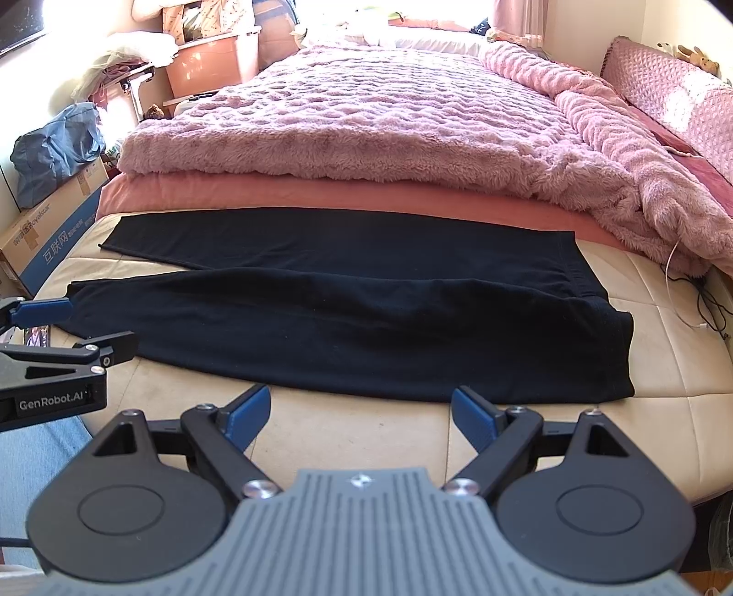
Q1. What's the length of the vector from the cream mattress near <358, 431> to point <414, 182>?
A1. 50.1 cm

Q2. Camera distance of the cream mattress near <358, 431>?
A2. It's 36.6 cm away.

Q3. How far do you reckon point <145, 279> is from point <428, 51>?
A3. Approximately 225.6 cm.

Q4. Work out how far point <145, 279> is from the camera's viewpoint.
A4. Its depth is about 50.9 cm.

Q5. Quick one: depth of point <290, 61>?
A5. It's 157.8 cm away.

Q6. What's the z-distance of point <346, 410> from the camera?
A6. Estimated at 38.2 cm.

